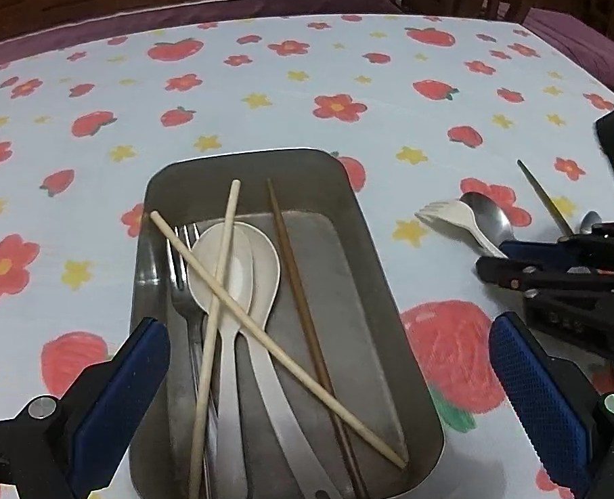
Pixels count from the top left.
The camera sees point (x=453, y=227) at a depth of 29.6 centimetres.
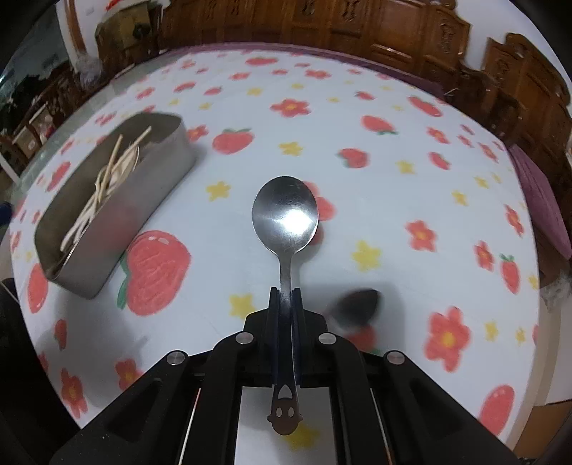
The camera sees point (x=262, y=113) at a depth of 27.0 centimetres.
